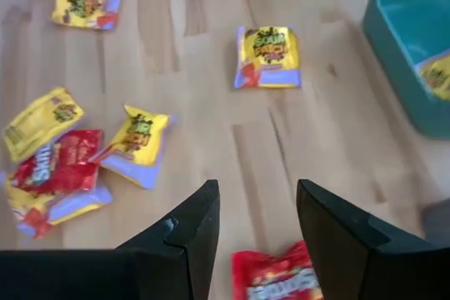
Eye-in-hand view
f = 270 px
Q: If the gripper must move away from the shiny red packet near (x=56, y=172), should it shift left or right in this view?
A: Right.
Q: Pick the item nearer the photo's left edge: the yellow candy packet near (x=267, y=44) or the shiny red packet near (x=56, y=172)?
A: The shiny red packet.
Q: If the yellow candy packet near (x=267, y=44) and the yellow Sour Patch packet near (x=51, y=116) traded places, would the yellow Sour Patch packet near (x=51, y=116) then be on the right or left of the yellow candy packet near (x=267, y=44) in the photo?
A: Right.
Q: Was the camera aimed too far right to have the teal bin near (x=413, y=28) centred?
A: No.
